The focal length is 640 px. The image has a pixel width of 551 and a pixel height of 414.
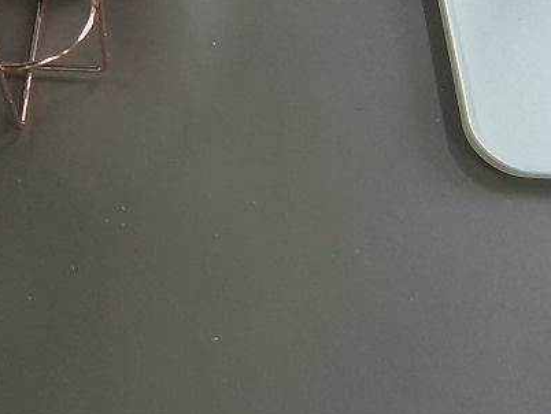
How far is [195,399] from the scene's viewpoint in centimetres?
30.9

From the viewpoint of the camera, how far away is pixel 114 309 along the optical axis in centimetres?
32.0

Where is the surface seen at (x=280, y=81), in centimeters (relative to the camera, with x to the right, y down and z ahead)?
(0.3, -7.9, 40.0)

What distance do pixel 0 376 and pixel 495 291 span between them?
262mm

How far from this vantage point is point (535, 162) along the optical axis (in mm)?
401

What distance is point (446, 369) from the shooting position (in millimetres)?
338

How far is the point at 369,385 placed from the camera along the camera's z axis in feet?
1.072

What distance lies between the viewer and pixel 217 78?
39.3 centimetres

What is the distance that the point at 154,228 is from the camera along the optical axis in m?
0.343

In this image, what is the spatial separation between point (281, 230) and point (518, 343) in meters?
0.140

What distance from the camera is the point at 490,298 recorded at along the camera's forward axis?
360mm

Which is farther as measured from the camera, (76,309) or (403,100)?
(403,100)

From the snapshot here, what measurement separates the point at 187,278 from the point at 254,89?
13.0 cm

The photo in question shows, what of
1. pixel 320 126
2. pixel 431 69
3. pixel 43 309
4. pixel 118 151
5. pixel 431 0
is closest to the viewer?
pixel 43 309

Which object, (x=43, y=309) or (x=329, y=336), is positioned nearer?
(x=43, y=309)

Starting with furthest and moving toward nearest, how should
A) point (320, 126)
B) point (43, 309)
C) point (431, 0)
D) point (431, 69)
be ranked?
point (431, 0), point (431, 69), point (320, 126), point (43, 309)

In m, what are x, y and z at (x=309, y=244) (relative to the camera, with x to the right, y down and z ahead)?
(0.018, 0.021, 0.355)

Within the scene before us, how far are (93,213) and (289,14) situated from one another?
0.191 m

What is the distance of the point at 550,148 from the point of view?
409 mm

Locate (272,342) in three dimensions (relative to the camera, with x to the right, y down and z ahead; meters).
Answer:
(-0.002, 0.069, 0.328)

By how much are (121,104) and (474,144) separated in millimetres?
215

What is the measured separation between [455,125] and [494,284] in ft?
0.344
